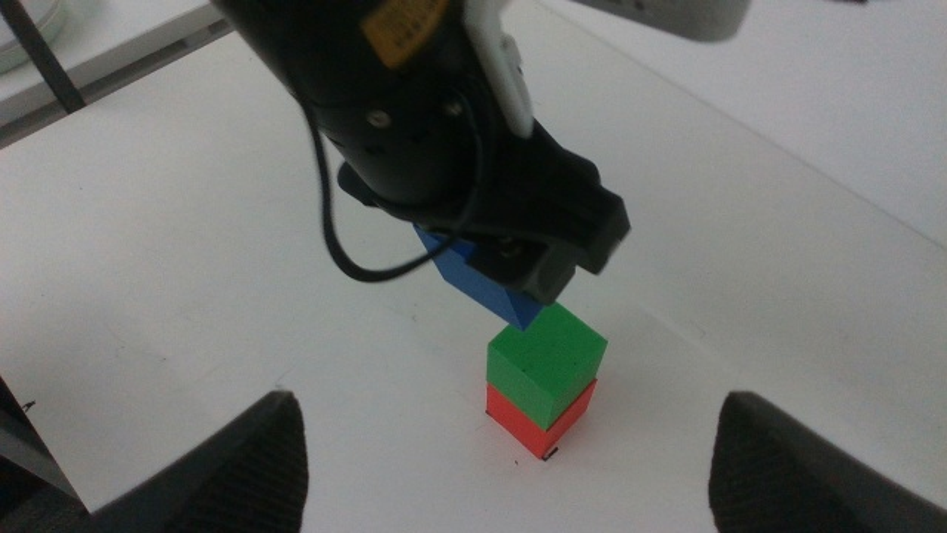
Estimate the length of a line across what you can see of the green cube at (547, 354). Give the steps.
Real span: about 6.5 cm
Endpoints: (509, 398), (578, 319)
Apparent span = sqrt((578 - 509)^2 + (398 - 319)^2) = 105 px
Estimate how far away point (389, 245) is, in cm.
54.3
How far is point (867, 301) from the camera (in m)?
0.527
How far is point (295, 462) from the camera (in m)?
0.111
